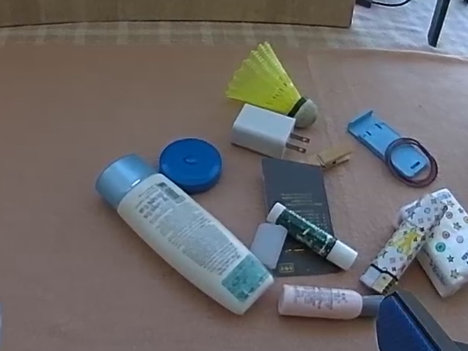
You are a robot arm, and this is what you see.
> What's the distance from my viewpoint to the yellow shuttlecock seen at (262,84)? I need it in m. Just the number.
0.393
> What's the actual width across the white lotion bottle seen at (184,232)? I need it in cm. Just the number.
4.3
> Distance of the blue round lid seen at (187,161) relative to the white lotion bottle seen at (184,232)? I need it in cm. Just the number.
7.5
